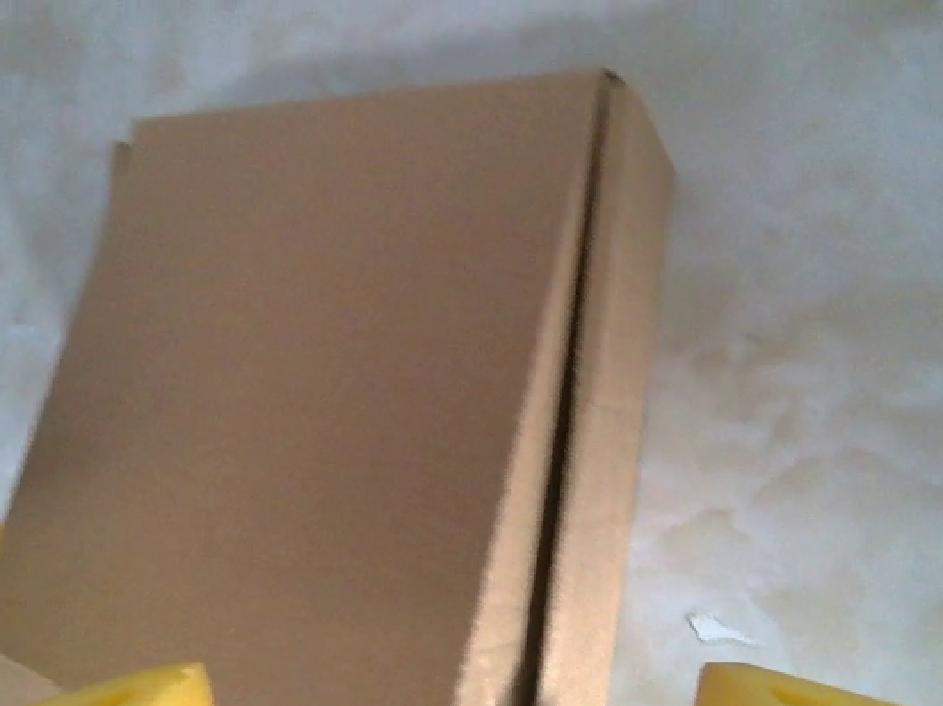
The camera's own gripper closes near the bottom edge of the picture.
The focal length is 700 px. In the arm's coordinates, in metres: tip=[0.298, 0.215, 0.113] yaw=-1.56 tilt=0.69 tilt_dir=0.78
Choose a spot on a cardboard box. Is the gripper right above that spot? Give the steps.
Cardboard box: at (330, 472)
Where the gripper would land: (649, 577)
Error right in the picture: about -0.048 m
Error up in the picture: about 0.030 m
Picture right, in the arm's axes = (cos(yaw), sin(yaw)) = (cos(-1.56), sin(-1.56)) = (0.011, -1.000)
Picture up, in the arm's axes = (-sin(yaw), cos(yaw)) = (1.000, 0.011)
Move = error right * picture right + error up * picture up = -0.048 * (0.011, -1.000) + 0.030 * (1.000, 0.011) = (0.029, 0.048) m
Goal = tip + move = (0.298, 0.215) + (0.029, 0.048) = (0.327, 0.263) m
Length of the move = sqrt(0.029^2 + 0.048^2) = 0.056 m
Lined up (within 0.02 m)? 0.056 >= 0.02, so no
